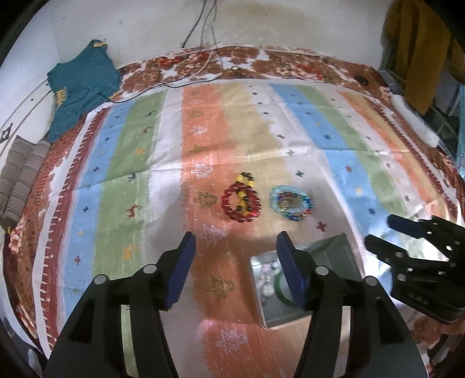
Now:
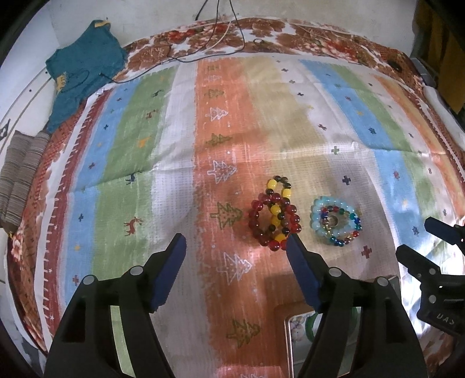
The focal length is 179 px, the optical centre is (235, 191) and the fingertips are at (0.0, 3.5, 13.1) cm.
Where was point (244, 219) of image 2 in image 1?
[218, 202]
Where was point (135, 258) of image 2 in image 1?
[134, 233]
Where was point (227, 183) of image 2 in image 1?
[206, 178]
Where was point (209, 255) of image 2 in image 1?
[192, 226]
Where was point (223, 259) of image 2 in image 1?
[203, 228]
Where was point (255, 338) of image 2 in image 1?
[231, 294]
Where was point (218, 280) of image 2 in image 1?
[199, 243]
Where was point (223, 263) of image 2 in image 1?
[203, 231]
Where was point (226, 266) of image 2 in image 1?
[205, 233]
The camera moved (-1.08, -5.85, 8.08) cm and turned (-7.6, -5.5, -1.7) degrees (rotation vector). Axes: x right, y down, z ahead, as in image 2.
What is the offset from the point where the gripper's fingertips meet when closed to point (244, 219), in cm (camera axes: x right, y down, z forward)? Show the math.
Match in image 1: (218, 202)
Lens distortion: small
Without the rotation = (218, 202) rotated by (7.6, 5.5, 1.7) degrees = (235, 178)
Shift in y = 178 - 219 = -41 px
Pixels from centre = 178 - 191 = -13 px
Depth = (focal length * move down - pixels from centre * move ahead) / shift = (179 * (-5.85) - (-13) * 8.08) / (-41) = (-1047.15 - (-105.04)) / (-41) = -942.11 / (-41) = 23.0 cm
Right of the camera = (x - centre x) * depth / focal length = (244 - 235) * 23.0 / 179 = 1.2 cm
Down from the camera = (y - centre y) * depth / focal length = (219 - 191) * 23.0 / 179 = 3.6 cm
Offset = (right, down, depth) - fingertips = (1.2, 3.6, 23.0) - (0.0, 3.5, 13.1) = (1.2, 0.1, 9.9) cm
Is that point where the fingertips would close? no
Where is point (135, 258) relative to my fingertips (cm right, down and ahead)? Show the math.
Match in image 1: (134, 233)
Lens distortion: too large to triangulate
Depth ~ 20.2 cm
Right of the camera ~ -13.5 cm
Down from the camera ~ 8.9 cm
Offset = (right, down, depth) - fingertips = (-13.5, 8.9, 20.2) - (0.0, 3.5, 13.1) = (-13.5, 5.4, 7.1) cm
Is that point where the fingertips would close? no
